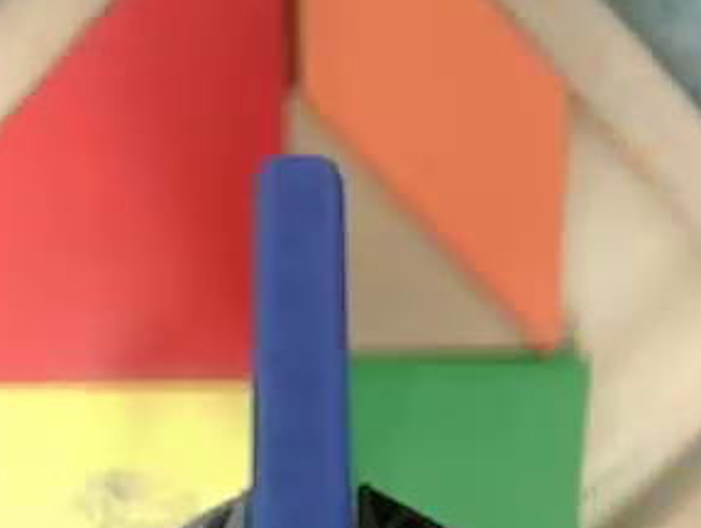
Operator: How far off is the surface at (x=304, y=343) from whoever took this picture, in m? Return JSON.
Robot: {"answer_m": 0.112}
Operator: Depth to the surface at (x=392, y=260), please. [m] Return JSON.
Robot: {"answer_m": 0.160}
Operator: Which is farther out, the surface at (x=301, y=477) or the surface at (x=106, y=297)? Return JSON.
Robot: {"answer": "surface at (x=106, y=297)"}
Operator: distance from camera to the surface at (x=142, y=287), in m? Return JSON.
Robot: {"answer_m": 0.163}
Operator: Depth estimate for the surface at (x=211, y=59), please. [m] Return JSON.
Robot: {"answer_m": 0.157}
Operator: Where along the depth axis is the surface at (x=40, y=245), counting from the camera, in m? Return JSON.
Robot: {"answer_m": 0.163}
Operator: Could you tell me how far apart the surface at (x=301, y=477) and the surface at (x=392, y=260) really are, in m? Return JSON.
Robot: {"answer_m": 0.057}
